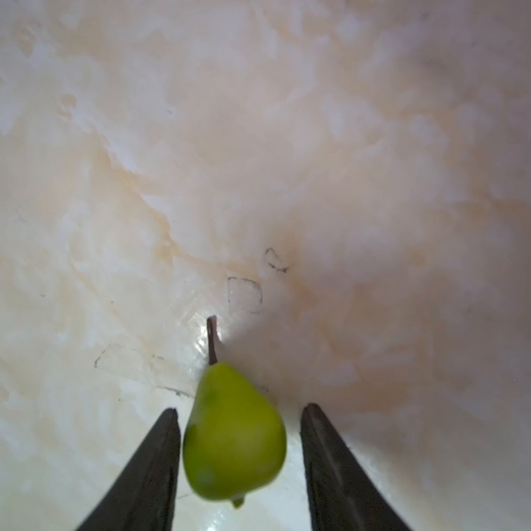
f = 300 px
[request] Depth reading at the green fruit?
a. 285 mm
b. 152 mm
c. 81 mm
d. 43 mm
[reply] c. 81 mm
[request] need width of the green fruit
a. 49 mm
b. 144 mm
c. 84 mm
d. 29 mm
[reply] d. 29 mm
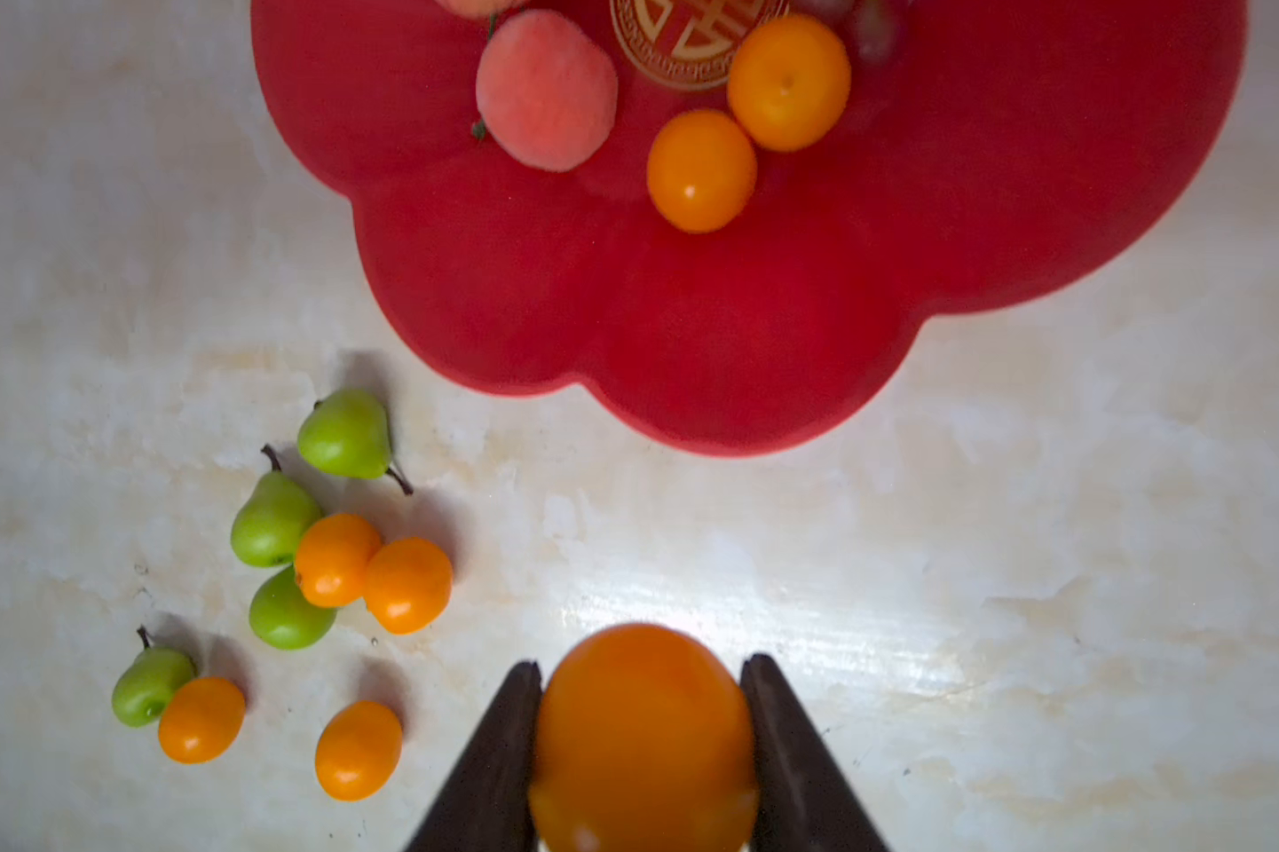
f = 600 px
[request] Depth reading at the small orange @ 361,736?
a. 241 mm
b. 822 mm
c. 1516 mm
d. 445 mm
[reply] a. 241 mm
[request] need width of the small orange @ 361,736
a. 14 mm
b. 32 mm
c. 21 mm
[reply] b. 32 mm
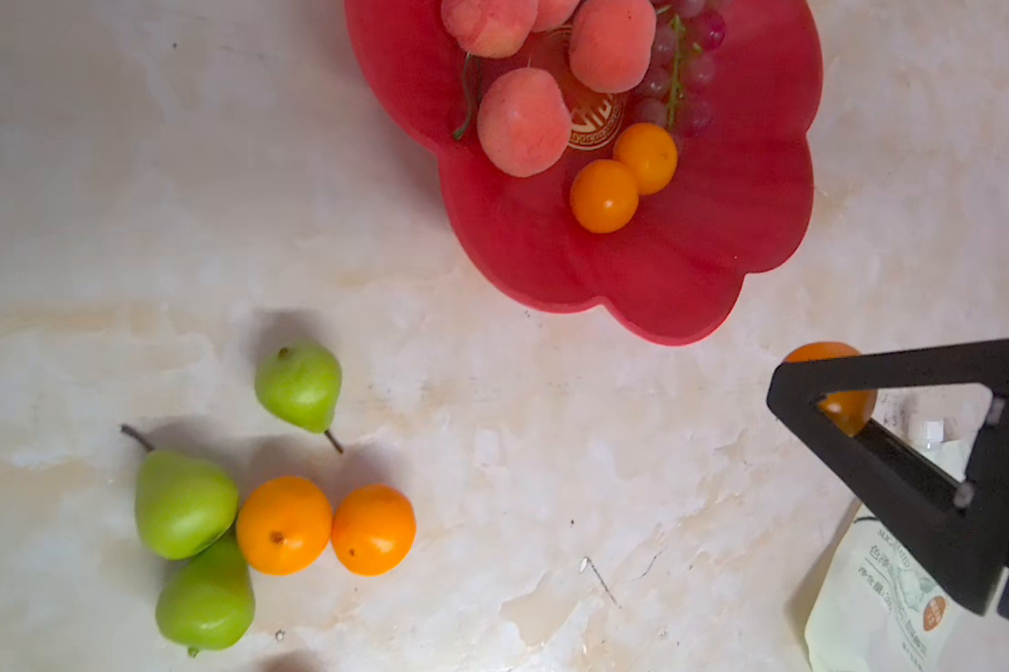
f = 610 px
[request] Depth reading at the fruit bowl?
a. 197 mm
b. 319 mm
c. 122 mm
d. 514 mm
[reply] b. 319 mm
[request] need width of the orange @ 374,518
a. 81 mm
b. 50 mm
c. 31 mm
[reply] c. 31 mm
